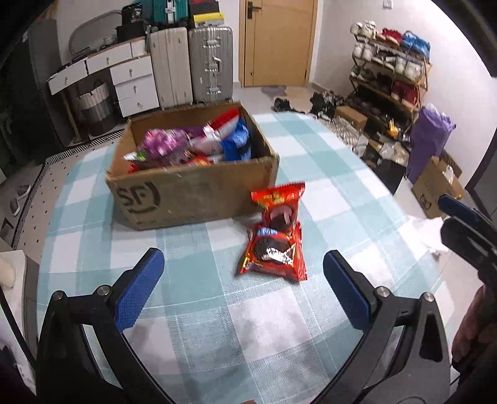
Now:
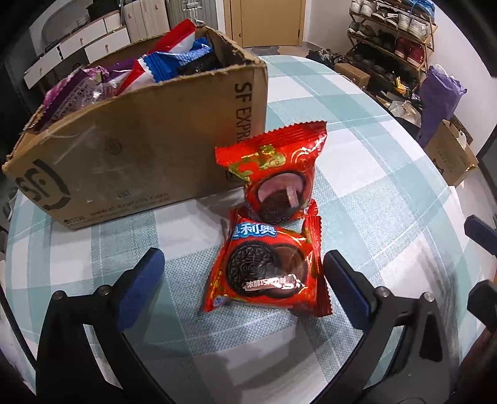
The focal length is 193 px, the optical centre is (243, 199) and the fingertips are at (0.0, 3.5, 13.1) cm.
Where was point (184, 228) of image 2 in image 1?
[225, 233]
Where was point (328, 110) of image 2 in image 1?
[316, 164]
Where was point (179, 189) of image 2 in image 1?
[225, 211]
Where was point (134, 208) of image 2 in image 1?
[193, 220]
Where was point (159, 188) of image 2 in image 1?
[215, 209]
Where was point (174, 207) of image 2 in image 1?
[218, 221]
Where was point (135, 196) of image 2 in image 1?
[199, 212]
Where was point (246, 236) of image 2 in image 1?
[264, 234]
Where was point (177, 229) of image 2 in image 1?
[221, 233]
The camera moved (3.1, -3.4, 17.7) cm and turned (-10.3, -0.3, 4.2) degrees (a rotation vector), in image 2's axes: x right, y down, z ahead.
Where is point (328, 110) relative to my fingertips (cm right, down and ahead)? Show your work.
Match in image 1: (316, 164)
Lens distortion: too large to triangulate
Depth by eye ≈ 23.0 cm
Right of the camera ≈ 12.0 cm
Down from the camera ≈ -12.5 cm
From the fingertips = (right, down, depth) - fingertips = (12.0, -12.5, 23.0) - (0.0, 3.5, 13.1) = (12.0, -16.0, 9.9) cm
Would closing now pinch that exact spot? no
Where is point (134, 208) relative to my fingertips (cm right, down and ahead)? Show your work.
Match in image 1: (193, 220)
Lens distortion: too large to triangulate
Depth by eye ≈ 15.0 cm
Right of the camera ≈ -9.6 cm
Down from the camera ≈ 0.8 cm
From the fingertips = (right, down, depth) - fingertips = (-9.6, 0.8, 15.0) - (0.0, 3.5, 13.1) = (-9.6, -2.7, 1.9) cm
Would closing now pinch that exact spot? no
